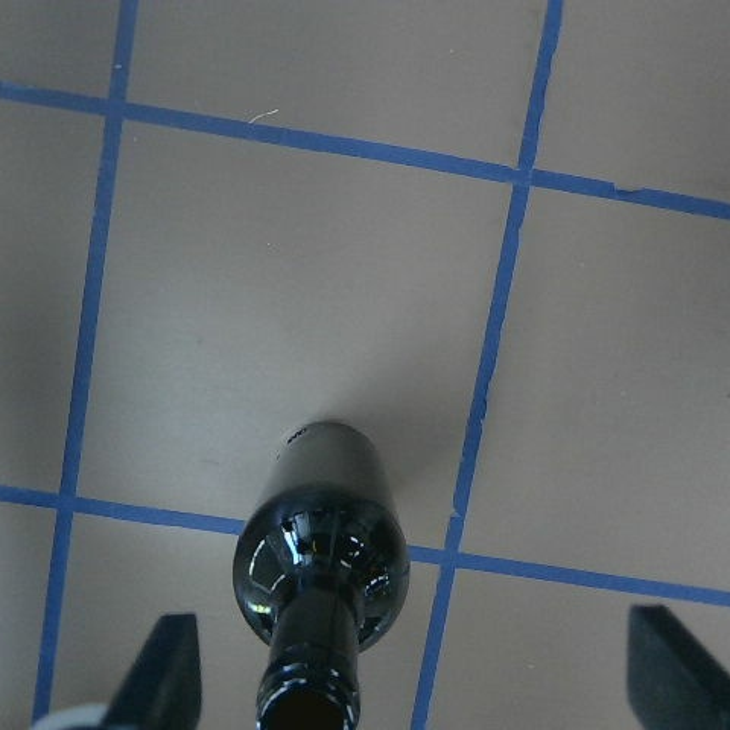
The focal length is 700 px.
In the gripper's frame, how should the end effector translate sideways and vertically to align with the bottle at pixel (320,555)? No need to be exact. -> 26 millimeters to the left, 23 millimeters down.
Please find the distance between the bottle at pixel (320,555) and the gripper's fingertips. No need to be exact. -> 109 millimeters.
